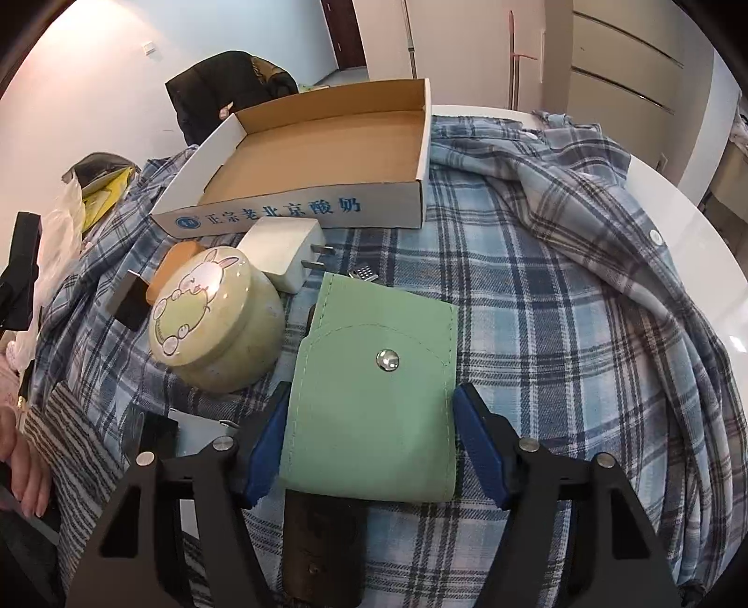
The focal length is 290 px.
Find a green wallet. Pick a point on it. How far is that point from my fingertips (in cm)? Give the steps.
Where the fingertips would meet: at (375, 391), depth ≈ 12.9 cm
Green wallet: at (370, 431), depth ≈ 9.9 cm
Ahead = object depth - fingertip depth = 9.9 - 12.9 = -3.0 cm
Right of the fingertips ≈ -0.2 cm
Down from the fingertips ≈ 0.7 cm
Total distance = sqrt(ahead^2 + right^2 + down^2) = sqrt((-3.0)^2 + (-0.2)^2 + 0.7^2) = 3.1 cm
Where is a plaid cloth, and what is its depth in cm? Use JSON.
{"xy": [583, 338], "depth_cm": 12.3}
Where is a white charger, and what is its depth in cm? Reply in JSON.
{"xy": [284, 248], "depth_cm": 16.0}
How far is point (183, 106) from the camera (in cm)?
89.6
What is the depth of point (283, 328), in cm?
14.9
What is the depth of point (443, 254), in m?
0.17
